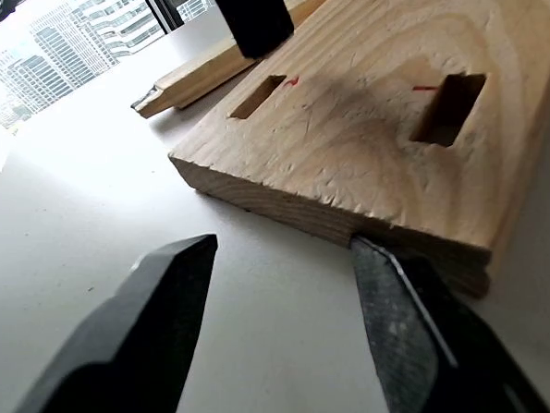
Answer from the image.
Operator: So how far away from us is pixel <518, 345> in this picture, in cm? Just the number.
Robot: 6.6
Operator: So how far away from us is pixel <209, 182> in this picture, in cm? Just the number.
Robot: 13.9
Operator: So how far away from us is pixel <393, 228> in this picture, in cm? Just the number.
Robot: 7.7
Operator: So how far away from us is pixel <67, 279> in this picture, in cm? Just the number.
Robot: 15.3
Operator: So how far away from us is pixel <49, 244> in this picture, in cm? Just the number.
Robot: 18.3
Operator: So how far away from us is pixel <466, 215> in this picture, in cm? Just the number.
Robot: 6.8
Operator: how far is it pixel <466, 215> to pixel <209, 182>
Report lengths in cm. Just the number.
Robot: 10.7
